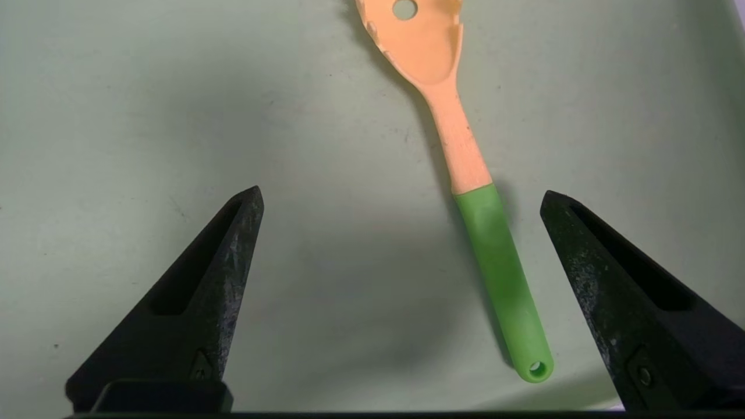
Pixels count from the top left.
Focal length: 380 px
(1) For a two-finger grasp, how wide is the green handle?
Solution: The green handle measures 0.014m across.
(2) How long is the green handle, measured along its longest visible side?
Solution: At its longest, the green handle measures roughly 0.076m.
